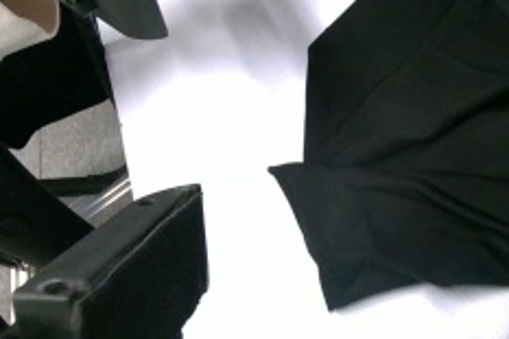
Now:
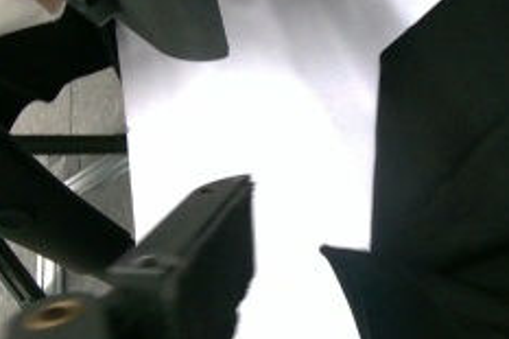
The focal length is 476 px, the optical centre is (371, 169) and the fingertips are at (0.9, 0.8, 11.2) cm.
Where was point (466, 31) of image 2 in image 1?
[363, 28]
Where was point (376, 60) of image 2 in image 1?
[305, 52]
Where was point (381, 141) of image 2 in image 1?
[309, 100]
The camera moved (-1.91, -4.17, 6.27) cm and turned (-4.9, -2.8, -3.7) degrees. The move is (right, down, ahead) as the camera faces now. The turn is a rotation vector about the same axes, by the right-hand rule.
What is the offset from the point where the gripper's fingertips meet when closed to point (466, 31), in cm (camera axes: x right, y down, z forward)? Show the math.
Same point in image 1: (363, 28)
Lens distortion: small
With the camera's turn undone = (363, 28) rotated by (4.9, 2.8, 3.7) degrees = (397, -17)
Parallax in x = 397 - 466 = -69 px
Pixels from centre = 397 - 371 = 26 px
Depth = (focal length * move right - pixels from centre * move ahead) / parallax = (476 * (-1.91) - 26 * 6.27) / (-69) = (-909.16 - 163.02) / (-69) = -1072.18 / (-69) = 15.5 cm
Right of the camera = (x - centre x) * depth / focal length = (466 - 371) * 15.5 / 476 = 3.1 cm
Down from the camera = (y - centre y) * depth / focal length = (31 - 169) * 15.5 / 476 = -4.5 cm
From the fingertips = (right, down, depth) - fingertips = (3.1, -4.5, 15.5) - (0.9, 0.8, 11.2) = (2.2, -5.3, 4.3) cm
Between the fingers? no
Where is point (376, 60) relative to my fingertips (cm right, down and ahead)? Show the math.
Same point in image 1: (305, 52)
Lens distortion: small
With the camera's turn undone = (305, 52) rotated by (4.9, 2.8, 3.7) degrees = (336, 5)
Parallax in y = 5 - 60 = -55 px
Pixels from centre = 5 - 169 = -164 px
Depth = (focal length * move down - pixels from centre * move ahead) / parallax = (476 * (-4.17) - (-164) * 6.27) / (-55) = (-1984.92 - (-1028.28)) / (-55) = -956.64 / (-55) = 17.4 cm
Right of the camera = (x - centre x) * depth / focal length = (376 - 371) * 17.4 / 476 = 0.2 cm
Down from the camera = (y - centre y) * depth / focal length = (60 - 169) * 17.4 / 476 = -4.0 cm
From the fingertips = (right, down, depth) - fingertips = (0.2, -4.0, 17.4) - (0.9, 0.8, 11.2) = (-0.7, -4.8, 6.2) cm
Between the fingers? no
